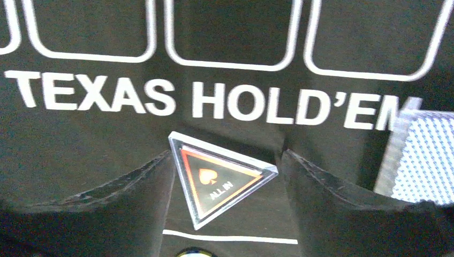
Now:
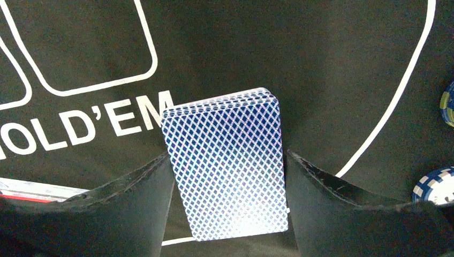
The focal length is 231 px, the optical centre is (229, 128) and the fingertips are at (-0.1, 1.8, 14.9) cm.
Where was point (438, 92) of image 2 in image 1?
out of view
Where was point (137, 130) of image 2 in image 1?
[367, 128]
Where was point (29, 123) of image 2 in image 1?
[267, 91]
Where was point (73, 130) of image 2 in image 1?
[305, 109]
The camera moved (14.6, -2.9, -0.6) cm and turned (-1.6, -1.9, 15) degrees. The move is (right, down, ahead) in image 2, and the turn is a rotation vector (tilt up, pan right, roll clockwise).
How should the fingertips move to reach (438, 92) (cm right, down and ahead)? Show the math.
Same point in image 1: out of view, so can't triangulate
Depth by eye ≈ 13.9 cm
Right of the camera ≈ 12.8 cm
Down from the camera ≈ -2.2 cm
From the fingertips = (right, down, depth) - fingertips = (12.8, -2.2, 13.9) - (-0.1, 1.8, 14.9) = (12.9, -4.0, -1.0) cm
Between the fingers? no
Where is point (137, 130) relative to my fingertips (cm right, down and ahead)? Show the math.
Same point in image 1: (367, 128)
Lens distortion: small
Corrected for the turn = (367, 128) rotated by (1.6, 1.9, -15) degrees = (372, 84)
Disparity in x = 372 - 137 = 235 px
Pixels from centre = 372 - 229 = 143 px
Depth = (focal length * move right - pixels from centre * move ahead) / disparity = (231 * 14.6 - 143 * (-0.6)) / 235 = (3372.6 - (-85.8)) / 235 = 3458.4 / 235 = 14.7 cm
Right of the camera = (x - centre x) * depth / focal length = (137 - 229) * 14.7 / 231 = -5.9 cm
Down from the camera = (y - centre y) * depth / focal length = (130 - 128) * 14.7 / 231 = 0.1 cm
From the fingertips = (right, down, depth) - fingertips = (-5.9, 0.1, 14.7) - (-0.1, 1.8, 14.9) = (-5.8, -1.7, -0.2) cm
Between the fingers? no
